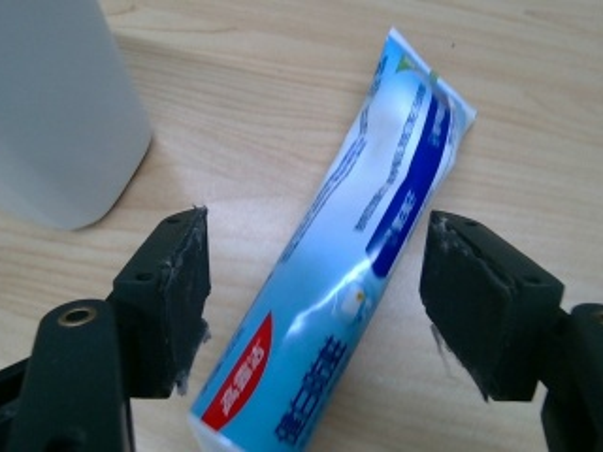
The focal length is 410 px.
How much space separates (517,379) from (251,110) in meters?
0.17

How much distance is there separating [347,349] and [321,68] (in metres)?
0.15

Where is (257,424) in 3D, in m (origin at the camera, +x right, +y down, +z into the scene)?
(-0.012, 0.055, 0.112)

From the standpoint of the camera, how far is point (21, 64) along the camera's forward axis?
0.345 ft

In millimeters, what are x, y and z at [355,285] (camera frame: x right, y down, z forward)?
(17, 19, 130)

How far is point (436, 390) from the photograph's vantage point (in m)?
0.15

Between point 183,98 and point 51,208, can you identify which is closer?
point 51,208

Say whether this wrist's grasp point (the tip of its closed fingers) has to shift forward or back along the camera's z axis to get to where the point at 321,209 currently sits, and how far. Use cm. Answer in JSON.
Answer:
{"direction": "forward", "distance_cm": 3.7}

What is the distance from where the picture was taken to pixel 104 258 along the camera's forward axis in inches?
6.74

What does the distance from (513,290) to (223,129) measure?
0.529ft

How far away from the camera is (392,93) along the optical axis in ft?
0.55

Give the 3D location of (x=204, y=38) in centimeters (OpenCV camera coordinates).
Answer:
(-5.5, -10.6, 22.8)

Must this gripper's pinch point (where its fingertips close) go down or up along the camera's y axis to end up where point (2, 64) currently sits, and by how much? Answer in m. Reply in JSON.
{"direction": "up", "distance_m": 0.048}

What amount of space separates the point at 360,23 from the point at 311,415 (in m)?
0.21

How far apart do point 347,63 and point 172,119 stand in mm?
97

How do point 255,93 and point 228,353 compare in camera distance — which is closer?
point 228,353

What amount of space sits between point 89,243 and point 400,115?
141mm

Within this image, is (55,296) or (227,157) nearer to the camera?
(55,296)

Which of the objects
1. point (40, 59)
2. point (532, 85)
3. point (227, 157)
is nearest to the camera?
point (40, 59)

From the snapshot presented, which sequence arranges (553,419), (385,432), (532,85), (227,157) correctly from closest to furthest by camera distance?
(553,419) → (385,432) → (227,157) → (532,85)

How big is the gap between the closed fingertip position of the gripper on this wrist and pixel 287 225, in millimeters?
68

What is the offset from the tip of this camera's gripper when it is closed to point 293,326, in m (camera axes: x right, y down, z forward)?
(-0.006, 0.024, 0.012)

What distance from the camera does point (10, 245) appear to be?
0.567ft

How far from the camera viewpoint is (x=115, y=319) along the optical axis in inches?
2.70

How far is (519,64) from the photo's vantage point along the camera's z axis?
221 millimetres

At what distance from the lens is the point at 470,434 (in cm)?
14.6

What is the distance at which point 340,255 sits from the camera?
5.32 inches
